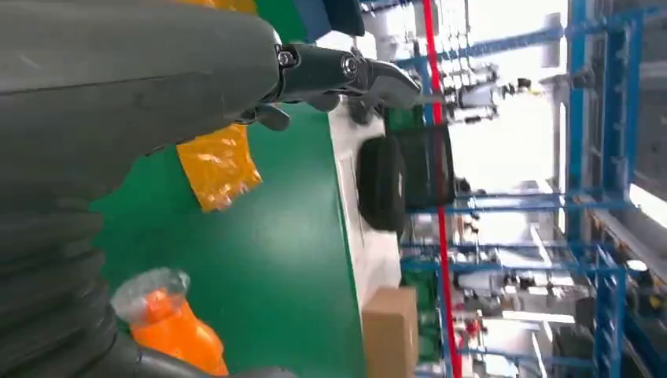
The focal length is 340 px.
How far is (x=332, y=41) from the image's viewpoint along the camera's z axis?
0.77m

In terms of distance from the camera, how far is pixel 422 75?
2247 mm
